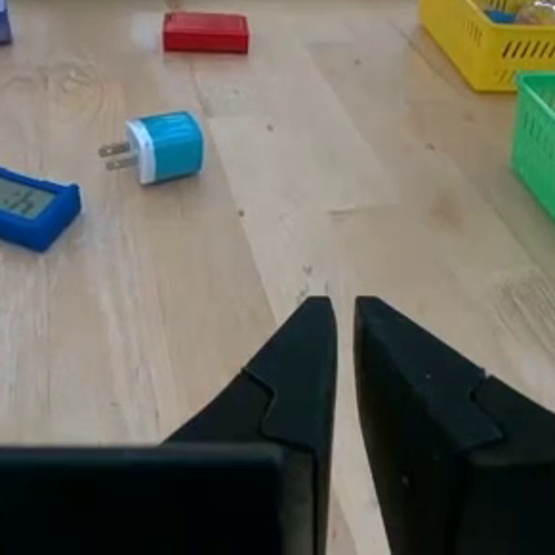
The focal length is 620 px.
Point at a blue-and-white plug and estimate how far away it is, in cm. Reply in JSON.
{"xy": [161, 145], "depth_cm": 31.6}
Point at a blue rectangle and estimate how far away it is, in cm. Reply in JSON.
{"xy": [18, 229], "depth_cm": 28.2}
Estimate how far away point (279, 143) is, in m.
0.37
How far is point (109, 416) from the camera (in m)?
0.23
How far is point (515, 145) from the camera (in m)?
0.36
